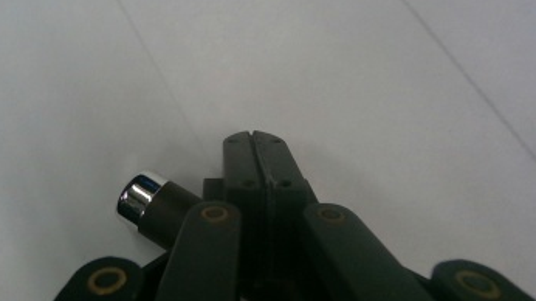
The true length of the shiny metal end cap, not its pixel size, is thirteen millimetres.
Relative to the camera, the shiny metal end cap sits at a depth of eighty-six millimetres.
